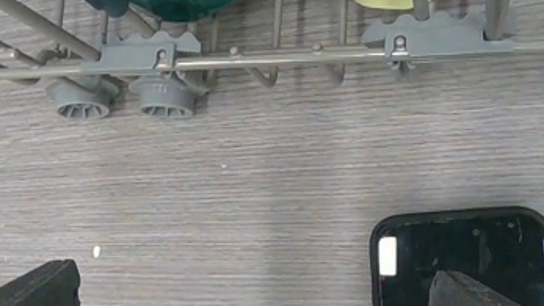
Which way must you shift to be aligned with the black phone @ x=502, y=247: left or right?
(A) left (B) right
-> (B)
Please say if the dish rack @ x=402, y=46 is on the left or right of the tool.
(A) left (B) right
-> (B)
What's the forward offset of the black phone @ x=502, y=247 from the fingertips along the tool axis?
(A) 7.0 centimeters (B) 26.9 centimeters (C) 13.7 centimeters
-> (A)
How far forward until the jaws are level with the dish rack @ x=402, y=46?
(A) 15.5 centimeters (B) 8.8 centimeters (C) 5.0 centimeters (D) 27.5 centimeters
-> (B)
